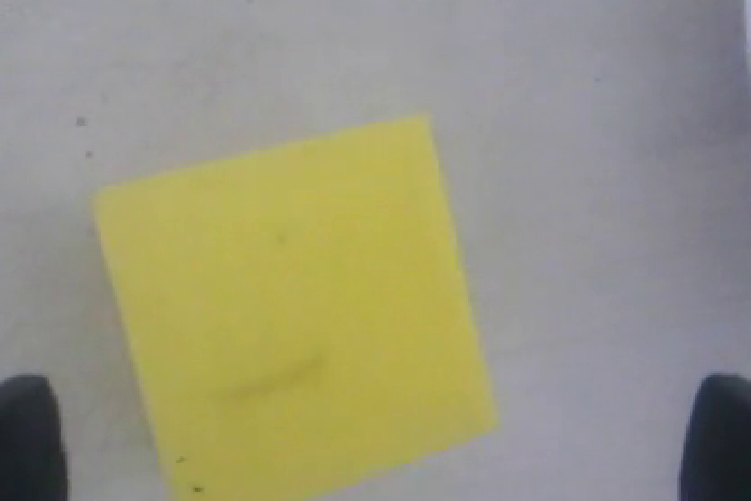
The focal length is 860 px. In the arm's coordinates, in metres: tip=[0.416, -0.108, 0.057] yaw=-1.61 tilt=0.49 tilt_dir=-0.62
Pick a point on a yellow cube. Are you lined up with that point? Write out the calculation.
Yellow cube: at (290, 282)
Going straight down, the gripper lands at: (323, 437)
Offset right in the picture ≈ -0.006 m
Offset up in the picture ≈ 0.027 m
Picture right, in the arm's axes = (cos(yaw), sin(yaw)) = (cos(-1.61), sin(-1.61)) = (-0.039, -0.999)
Picture up, in the arm's axes = (-sin(yaw), cos(yaw)) = (0.999, -0.039)
Move = offset right × picture right + offset up × picture up = -0.006 × (-0.039, -0.999) + 0.027 × (0.999, -0.039) = (0.027, 0.005) m
Goal = tip + move = (0.416, -0.108) + (0.027, 0.005) = (0.443, -0.103) m
Distance to move = √(0.027² + 0.005²) = 0.027 m
Lined up (within 0.02 m)? 0.027 ≥ 0.02, so no
